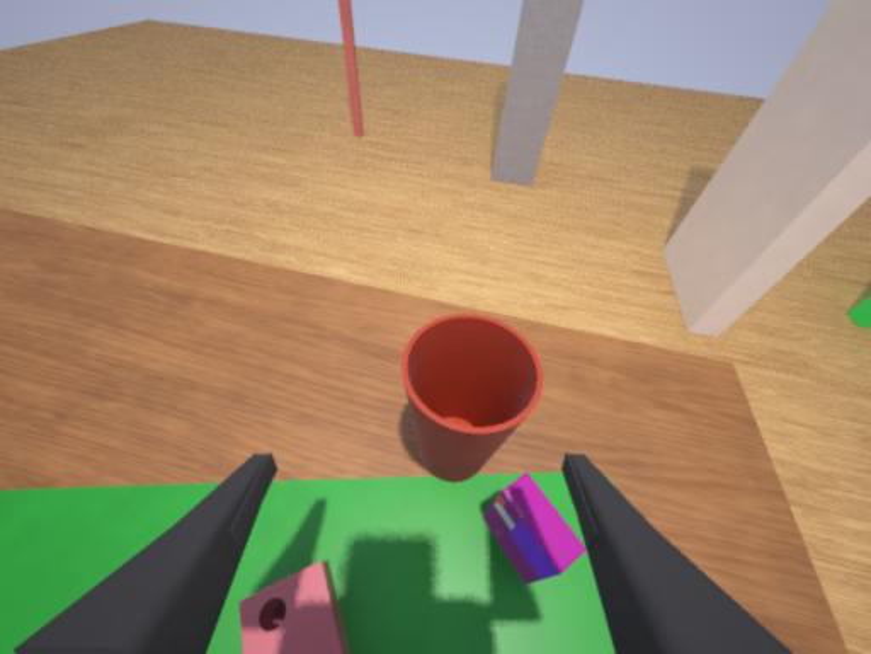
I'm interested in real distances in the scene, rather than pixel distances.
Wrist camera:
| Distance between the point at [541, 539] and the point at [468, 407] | 11 cm |
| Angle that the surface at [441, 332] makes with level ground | 83° |
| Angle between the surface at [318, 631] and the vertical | 90° |
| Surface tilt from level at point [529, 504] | 0° |
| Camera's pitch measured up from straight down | 40° |
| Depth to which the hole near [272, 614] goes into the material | 2 cm |
